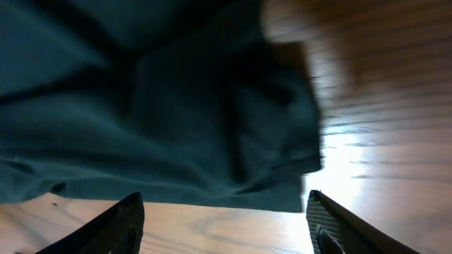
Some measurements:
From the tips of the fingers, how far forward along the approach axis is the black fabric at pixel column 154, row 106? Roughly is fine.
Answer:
About 5 centimeters
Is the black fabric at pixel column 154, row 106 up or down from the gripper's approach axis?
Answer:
Up
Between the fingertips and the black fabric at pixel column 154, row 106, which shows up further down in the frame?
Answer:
The fingertips
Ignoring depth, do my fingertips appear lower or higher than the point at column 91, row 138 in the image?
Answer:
Lower
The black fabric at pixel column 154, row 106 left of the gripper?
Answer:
Yes
